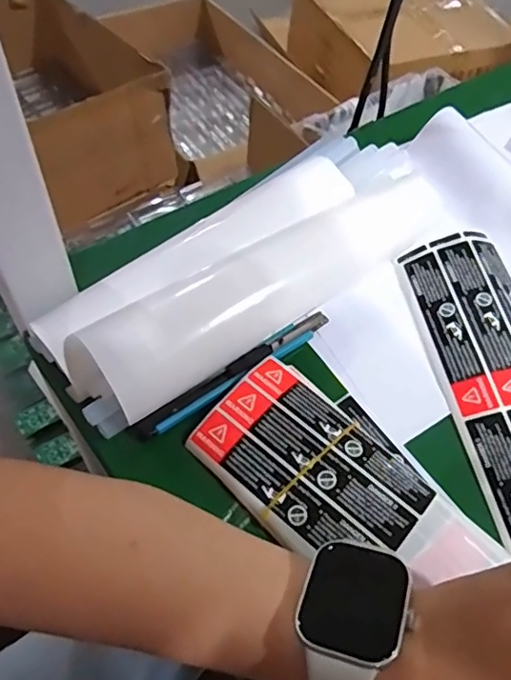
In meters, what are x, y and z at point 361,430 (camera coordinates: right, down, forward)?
(0.060, 0.052, 0.316)

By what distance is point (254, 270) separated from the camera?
1.179 feet

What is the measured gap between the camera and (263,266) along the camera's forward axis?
0.36 meters

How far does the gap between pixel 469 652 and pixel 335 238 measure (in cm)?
26.7

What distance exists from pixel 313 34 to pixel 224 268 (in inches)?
67.98

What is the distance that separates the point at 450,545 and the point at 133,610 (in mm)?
153

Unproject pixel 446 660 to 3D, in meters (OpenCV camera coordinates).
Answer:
(0.067, 0.112, 0.194)

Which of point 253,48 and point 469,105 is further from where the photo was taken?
point 253,48

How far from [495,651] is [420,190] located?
32.1 centimetres

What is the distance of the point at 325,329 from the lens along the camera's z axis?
36.8 centimetres

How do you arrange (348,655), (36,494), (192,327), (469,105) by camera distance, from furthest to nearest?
(469,105)
(192,327)
(36,494)
(348,655)

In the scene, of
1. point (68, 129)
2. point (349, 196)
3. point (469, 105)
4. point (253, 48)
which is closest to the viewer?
point (349, 196)

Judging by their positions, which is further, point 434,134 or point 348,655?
point 434,134

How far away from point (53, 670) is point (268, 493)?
12.29 inches

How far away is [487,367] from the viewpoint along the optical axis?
340 mm

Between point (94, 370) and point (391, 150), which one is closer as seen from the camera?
point (94, 370)

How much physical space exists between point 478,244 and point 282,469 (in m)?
0.21

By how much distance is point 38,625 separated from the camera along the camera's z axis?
0.817 feet

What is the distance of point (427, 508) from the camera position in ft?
0.94

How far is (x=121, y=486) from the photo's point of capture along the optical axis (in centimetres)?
28.1

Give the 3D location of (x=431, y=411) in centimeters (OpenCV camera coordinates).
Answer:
(10.6, 4.3, 33.6)

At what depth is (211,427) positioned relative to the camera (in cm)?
31.1

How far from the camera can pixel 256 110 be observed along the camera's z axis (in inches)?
43.58
